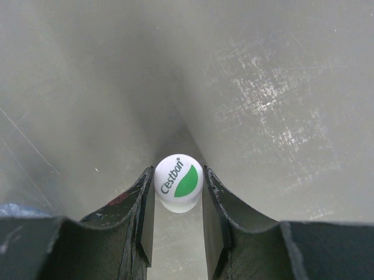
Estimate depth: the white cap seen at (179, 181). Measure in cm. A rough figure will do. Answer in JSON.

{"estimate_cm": 13}

